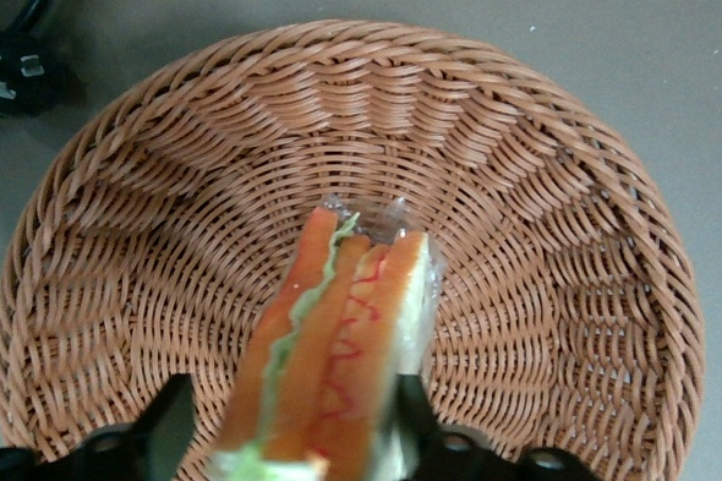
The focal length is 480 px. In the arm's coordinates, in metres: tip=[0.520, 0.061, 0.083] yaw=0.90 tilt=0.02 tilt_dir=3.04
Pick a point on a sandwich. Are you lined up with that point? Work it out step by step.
Sandwich: at (337, 364)
Spot straight below the gripper: (298, 393)
Offset right in the picture ~ 0.013 m
Offset up in the picture ~ 0.019 m
Picture right, in the arm's axes = (cos(yaw), sin(yaw)) = (cos(0.90), sin(0.90)) = (0.622, 0.783)
Picture up, in the arm's axes = (-sin(yaw), cos(yaw)) = (-0.783, 0.622)
Move = offset right * picture right + offset up * picture up = 0.013 * (0.622, 0.783) + 0.019 * (-0.783, 0.622) = (-0.007, 0.022) m
Target = tip + move = (0.520, 0.061) + (-0.007, 0.022) = (0.513, 0.083) m
Distance to move = sqrt((-0.007)**2 + 0.022**2) = 0.023 m
Lined up (within 0.02 m)? 0.023 >= 0.02, so no
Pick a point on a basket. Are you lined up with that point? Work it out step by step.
Basket: at (122, 260)
Spot straight below the gripper: (298, 393)
Offset right in the picture ~ -0.087 m
Offset up in the picture ~ 0.036 m
Picture right, in the arm's axes = (cos(yaw), sin(yaw)) = (cos(0.90), sin(0.90)) = (0.622, 0.783)
Picture up, in the arm's axes = (-sin(yaw), cos(yaw)) = (-0.783, 0.622)
Move = offset right * picture right + offset up * picture up = -0.087 * (0.622, 0.783) + 0.036 * (-0.783, 0.622) = (-0.082, -0.046) m
Target = tip + move = (0.520, 0.061) + (-0.082, -0.046) = (0.438, 0.015) m
Distance to move = sqrt((-0.082)**2 + (-0.046)**2) = 0.094 m
Lined up (within 0.02 m)? 0.094 >= 0.02, so no
